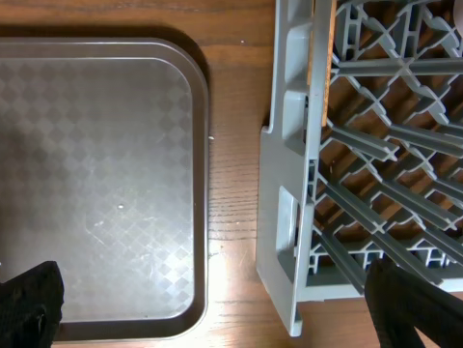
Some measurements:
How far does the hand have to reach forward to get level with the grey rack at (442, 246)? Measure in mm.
169 millimetres.
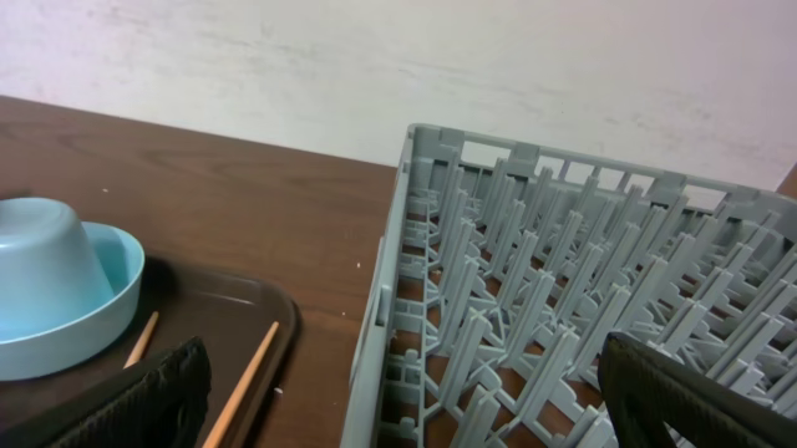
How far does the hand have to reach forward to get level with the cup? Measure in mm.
125 millimetres.
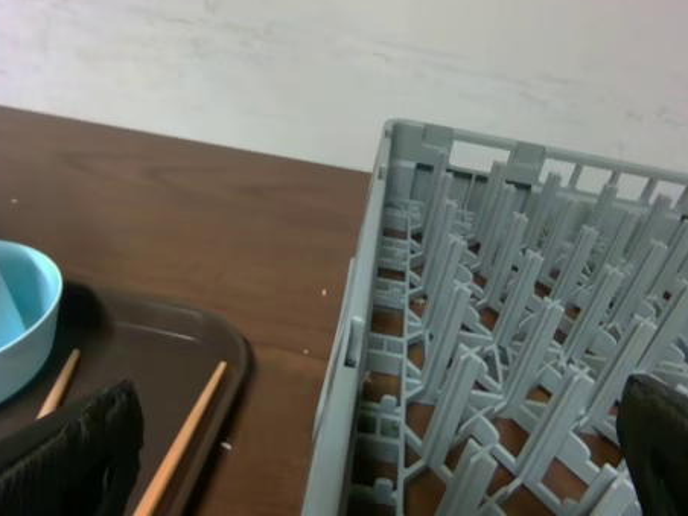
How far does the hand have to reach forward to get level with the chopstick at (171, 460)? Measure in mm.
107 millimetres.
